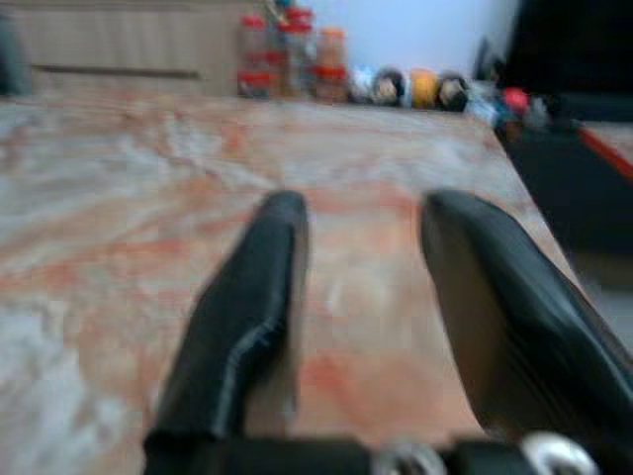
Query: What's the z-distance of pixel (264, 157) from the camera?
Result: About 20 inches from the camera.
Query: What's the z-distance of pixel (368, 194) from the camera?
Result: About 17 inches from the camera.
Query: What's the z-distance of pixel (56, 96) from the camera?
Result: About 33 inches from the camera.
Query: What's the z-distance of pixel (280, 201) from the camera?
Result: About 3 inches from the camera.
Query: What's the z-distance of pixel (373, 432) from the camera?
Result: About 8 inches from the camera.
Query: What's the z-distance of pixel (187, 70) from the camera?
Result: About 42 inches from the camera.
